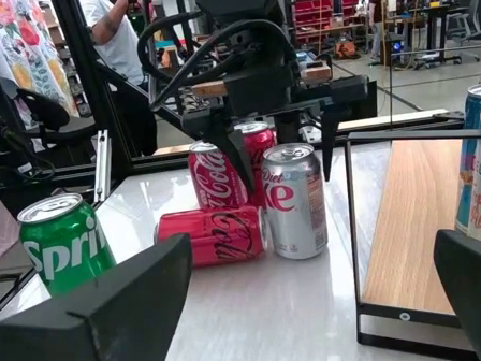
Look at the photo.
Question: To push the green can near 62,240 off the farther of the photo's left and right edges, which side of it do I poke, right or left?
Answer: left

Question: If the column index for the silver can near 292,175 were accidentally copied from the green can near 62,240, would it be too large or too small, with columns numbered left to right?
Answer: too small

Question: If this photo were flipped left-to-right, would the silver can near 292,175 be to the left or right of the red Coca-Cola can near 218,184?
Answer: left

